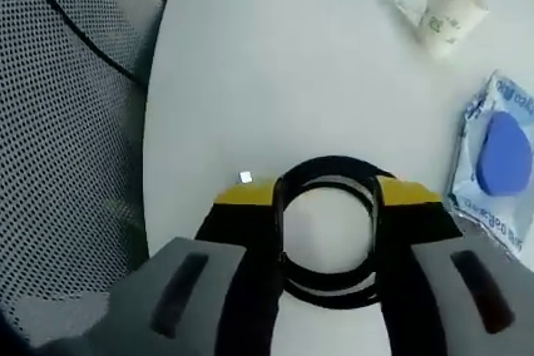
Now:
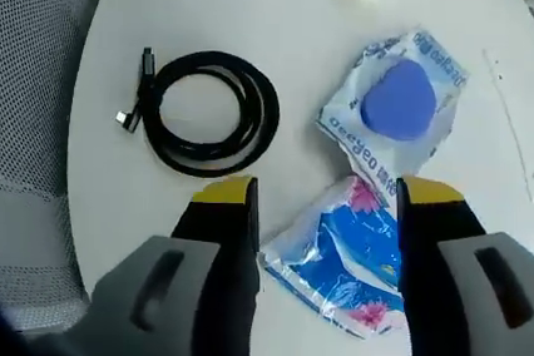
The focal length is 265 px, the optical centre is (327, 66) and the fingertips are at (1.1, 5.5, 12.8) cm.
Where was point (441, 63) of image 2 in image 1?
[525, 105]
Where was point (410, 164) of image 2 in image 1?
[526, 215]
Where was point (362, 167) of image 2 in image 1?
[498, 237]
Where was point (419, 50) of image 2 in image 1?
[504, 98]
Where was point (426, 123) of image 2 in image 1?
[529, 170]
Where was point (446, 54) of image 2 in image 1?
[527, 95]
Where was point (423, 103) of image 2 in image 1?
[521, 151]
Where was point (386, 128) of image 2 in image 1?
[501, 188]
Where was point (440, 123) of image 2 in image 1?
out of view
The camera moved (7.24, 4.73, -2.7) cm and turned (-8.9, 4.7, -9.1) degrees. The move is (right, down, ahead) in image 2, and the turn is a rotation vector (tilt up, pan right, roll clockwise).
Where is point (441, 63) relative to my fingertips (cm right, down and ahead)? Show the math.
In image 1: (525, 105)
Lens distortion: too large to triangulate
Depth by eye ~ 31.8 cm
Right of the camera ~ 14.6 cm
Down from the camera ~ -0.4 cm
From the fingertips = (right, down, depth) - fingertips = (14.6, -0.4, 31.8) - (1.1, 5.5, 12.8) = (13.5, -5.9, 19.0) cm
Between the fingers? no
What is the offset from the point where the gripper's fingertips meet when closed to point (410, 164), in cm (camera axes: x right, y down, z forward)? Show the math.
In image 1: (526, 215)
Lens distortion: too large to triangulate
Depth by eye ~ 23.0 cm
Right of the camera ~ 7.8 cm
Down from the camera ~ 9.4 cm
From the fingertips = (right, down, depth) - fingertips = (7.8, 9.4, 23.0) - (1.1, 5.5, 12.8) = (6.7, 3.9, 10.2) cm
Between the fingers? no
